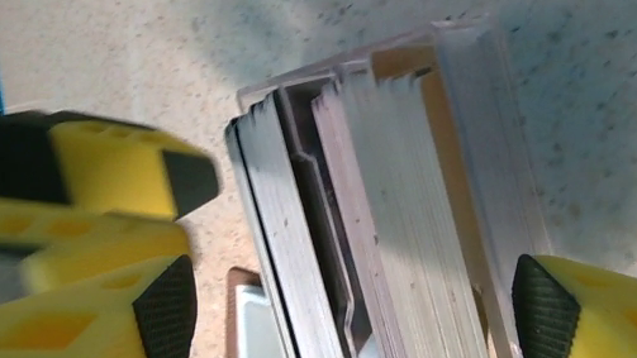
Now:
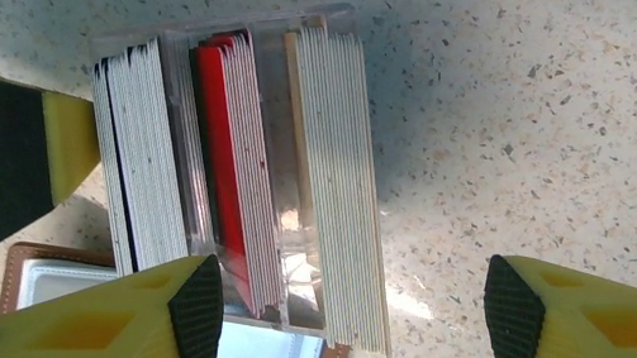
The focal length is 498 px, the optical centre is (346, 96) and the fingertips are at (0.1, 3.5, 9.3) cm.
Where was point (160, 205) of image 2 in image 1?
[301, 270]
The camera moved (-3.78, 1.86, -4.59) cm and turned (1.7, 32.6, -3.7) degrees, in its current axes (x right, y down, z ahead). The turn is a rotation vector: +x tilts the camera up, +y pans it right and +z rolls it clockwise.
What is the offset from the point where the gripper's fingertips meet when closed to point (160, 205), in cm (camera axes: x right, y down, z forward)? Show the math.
Same point in image 1: (301, 270)
Lens distortion: small
Corrected for the turn = (301, 270) rotated by (-1.7, -32.6, 3.7) degrees = (-60, 322)
Parallax in x = -60 − 160 = -220 px
Pixels from centre = -60 − 346 = -406 px
Depth = (focal length × move right − pixels from centre × move ahead) ÷ parallax = (498 × (-3.78) − (-406) × (-4.59)) ÷ (-220) = (-1882.44 − 1863.54) ÷ (-220) = -3745.98 ÷ (-220) = 17.0 cm
Right of the camera = (x − centre x) × depth ÷ focal length = (160 − 346) × 17.0 ÷ 498 = -6.3 cm
Down from the camera = (y − centre y) × depth ÷ focal length = (205 − 96) × 17.0 ÷ 498 = 3.7 cm
Offset = (right, down, depth) − fingertips = (-6.3, 3.7, 17.0) − (0.1, 3.5, 9.3) = (-6.4, 0.2, 7.7) cm
Would closing now pinch that exact spot? no
